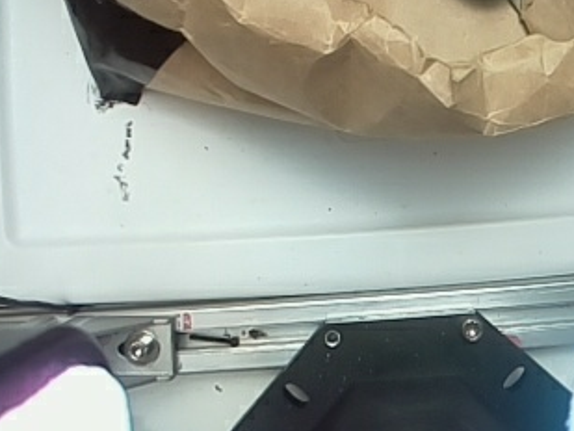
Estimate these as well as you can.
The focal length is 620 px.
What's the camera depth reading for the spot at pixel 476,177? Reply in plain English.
The spot at pixel 476,177 sits 11.0 inches from the camera.
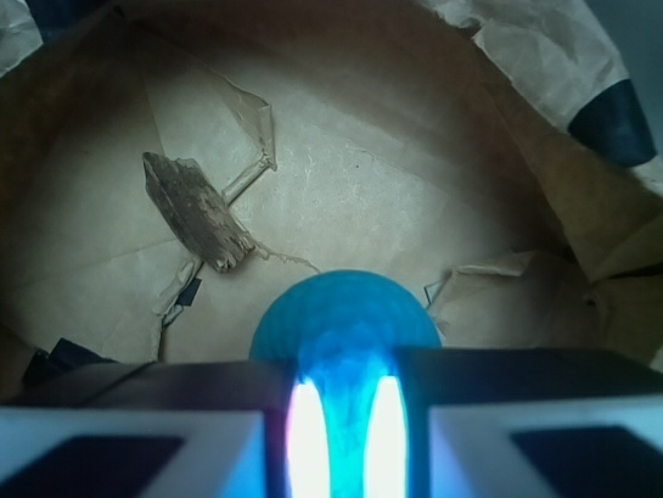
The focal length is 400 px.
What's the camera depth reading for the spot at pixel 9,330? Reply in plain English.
The spot at pixel 9,330 sits 7.0 inches from the camera.
